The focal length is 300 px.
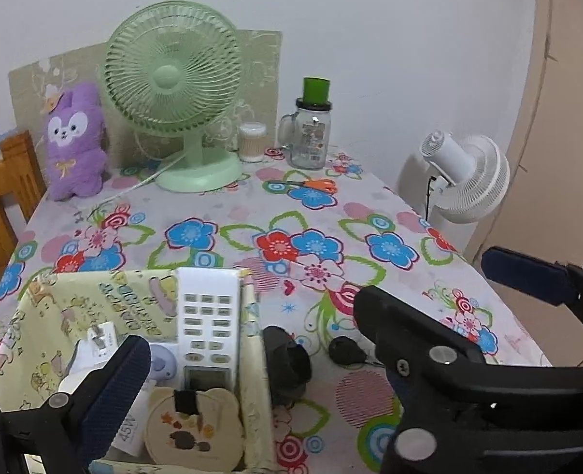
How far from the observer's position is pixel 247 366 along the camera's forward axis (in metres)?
0.17

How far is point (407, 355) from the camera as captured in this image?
69 millimetres

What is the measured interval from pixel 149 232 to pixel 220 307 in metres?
0.26

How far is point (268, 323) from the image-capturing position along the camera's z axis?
0.30 m

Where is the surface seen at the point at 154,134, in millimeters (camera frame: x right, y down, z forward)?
(-210, -163, 408)

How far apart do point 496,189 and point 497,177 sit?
0.102 feet

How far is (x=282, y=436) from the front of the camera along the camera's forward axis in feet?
0.67

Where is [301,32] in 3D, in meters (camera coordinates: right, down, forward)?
(0.031, -0.450, 0.542)

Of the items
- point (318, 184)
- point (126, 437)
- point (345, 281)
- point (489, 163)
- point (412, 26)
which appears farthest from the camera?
point (489, 163)

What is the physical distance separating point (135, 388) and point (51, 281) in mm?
174

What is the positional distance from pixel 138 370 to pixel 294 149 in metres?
0.54

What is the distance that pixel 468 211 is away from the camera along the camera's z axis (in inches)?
28.13

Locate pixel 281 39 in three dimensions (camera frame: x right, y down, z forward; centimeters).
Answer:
(-1.2, -42.7, 54.0)

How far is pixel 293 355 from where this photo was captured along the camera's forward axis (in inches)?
9.21

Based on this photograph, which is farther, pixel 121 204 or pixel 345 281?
pixel 121 204

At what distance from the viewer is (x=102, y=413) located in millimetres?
64

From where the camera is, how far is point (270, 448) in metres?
0.12

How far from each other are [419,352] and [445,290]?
1.118ft

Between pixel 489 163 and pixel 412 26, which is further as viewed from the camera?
pixel 489 163

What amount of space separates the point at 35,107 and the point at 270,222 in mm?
549

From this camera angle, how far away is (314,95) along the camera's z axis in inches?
20.31

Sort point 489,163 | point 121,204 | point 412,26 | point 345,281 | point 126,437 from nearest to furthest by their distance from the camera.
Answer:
point 126,437 < point 345,281 < point 121,204 < point 412,26 < point 489,163

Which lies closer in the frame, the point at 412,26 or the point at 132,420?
the point at 132,420
